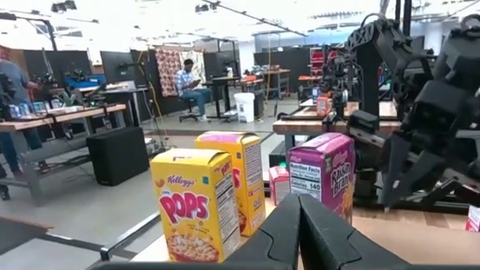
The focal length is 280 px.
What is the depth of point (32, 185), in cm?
293.3
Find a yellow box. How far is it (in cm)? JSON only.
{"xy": [191, 170], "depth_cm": 27.5}
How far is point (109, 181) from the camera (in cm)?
328.6
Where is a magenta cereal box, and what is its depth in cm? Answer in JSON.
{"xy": [320, 159], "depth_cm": 28.0}
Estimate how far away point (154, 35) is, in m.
5.196
